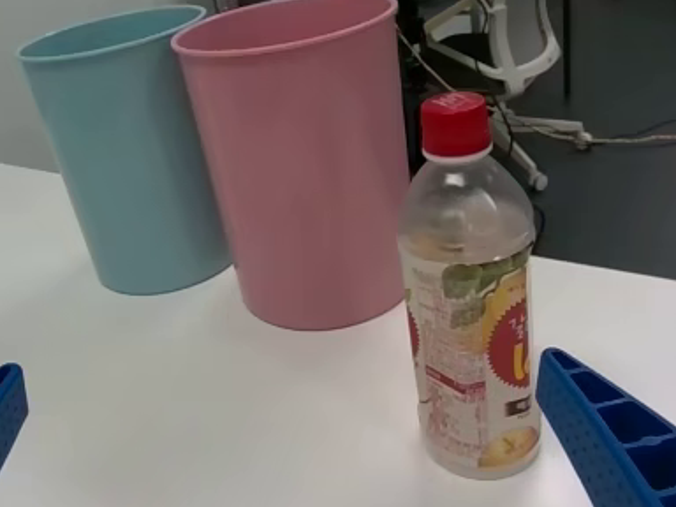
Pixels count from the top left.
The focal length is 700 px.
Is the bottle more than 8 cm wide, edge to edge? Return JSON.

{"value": false}

